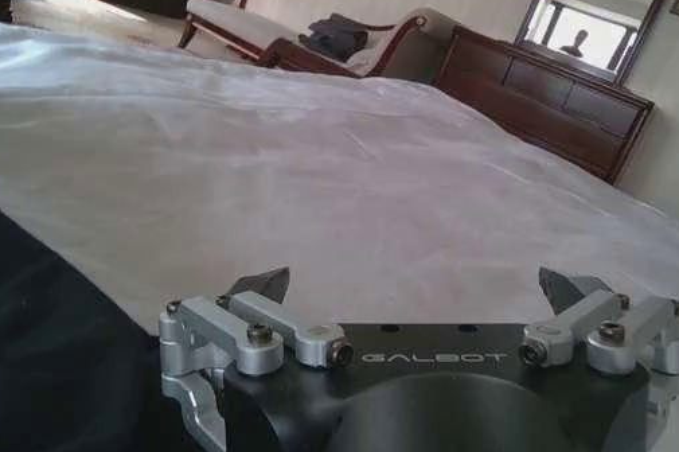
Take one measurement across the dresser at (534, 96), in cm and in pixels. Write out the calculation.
True size ≈ 112.5 cm
Endpoints: (447, 55), (633, 143)
Apparent size = √((633 − 447)² + (143 − 55)²) = 206 px
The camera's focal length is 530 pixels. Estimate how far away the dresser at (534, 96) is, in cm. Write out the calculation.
Distance from the camera = focal length × true size ÷ apparent size = 530 × 112.5 ÷ 206 = 289.4 cm
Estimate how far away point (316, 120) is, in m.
0.721
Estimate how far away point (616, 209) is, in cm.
100.1
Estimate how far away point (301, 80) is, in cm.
104.4
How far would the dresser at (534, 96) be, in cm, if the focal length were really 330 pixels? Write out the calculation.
Distance from the camera = focal length × true size ÷ apparent size = 330 × 112.5 ÷ 206 = 180.2 cm
